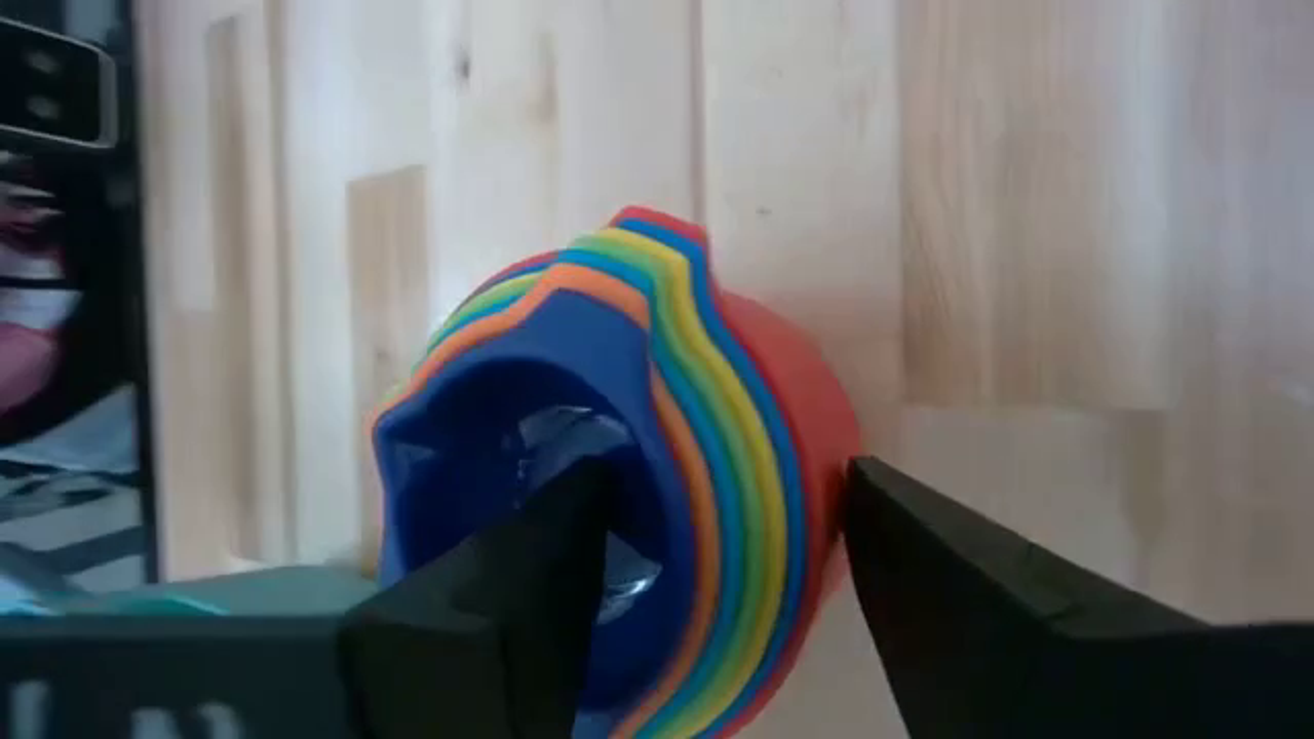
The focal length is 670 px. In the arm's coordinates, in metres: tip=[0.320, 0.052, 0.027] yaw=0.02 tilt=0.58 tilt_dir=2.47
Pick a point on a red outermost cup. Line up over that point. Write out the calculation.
Red outermost cup: pixel (797, 442)
Where the gripper would land: (726, 486)
Gap right in the picture ~ 0.015 m
Gap up in the picture ~ 0.009 m
Picture right, in the arm's axes = (cos(yaw), sin(yaw)) = (cos(0.02), sin(0.02)) = (1.000, 0.020)
Picture up, in the arm's axes = (-sin(yaw), cos(yaw)) = (-0.020, 1.000)
Move = gap right * picture right + gap up * picture up = 0.015 * (1.000, 0.020) + 0.009 * (-0.020, 1.000) = (0.015, 0.009) m
New position = tip + move = (0.320, 0.052) + (0.015, 0.009) = (0.335, 0.061) m
Distance to move = sqrt(0.015**2 + 0.009**2) = 0.017 m
Already lined up (within 0.02 m)? 0.017 < 0.02, so yes
